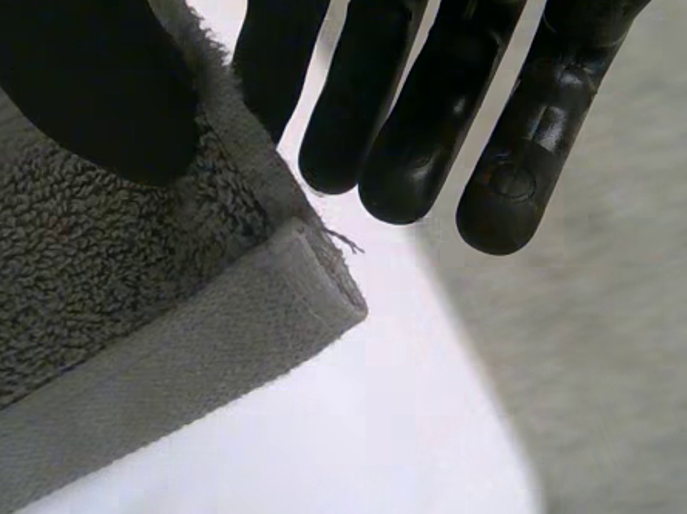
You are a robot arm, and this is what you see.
From the camera's viewpoint, the closer of the spot at pixel <610, 337> and the spot at pixel <289, 388> is the spot at pixel <289, 388>.
The spot at pixel <686, 128> has a depth from the camera of 51.7 centimetres.
Comparing the spot at pixel <659, 290> and the spot at pixel <533, 473>, the smaller distance from the camera belongs to the spot at pixel <659, 290>.
The spot at pixel <632, 363> appears at a camera distance of 58.8 centimetres.
The depth of the spot at pixel <477, 360> is 65.6 centimetres.
